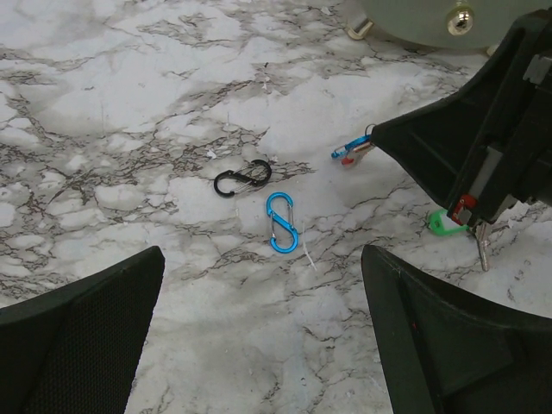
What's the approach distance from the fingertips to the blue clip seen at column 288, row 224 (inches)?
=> About 3.5 inches
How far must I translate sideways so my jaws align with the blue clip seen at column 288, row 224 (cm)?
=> Right: 1.6 centimetres
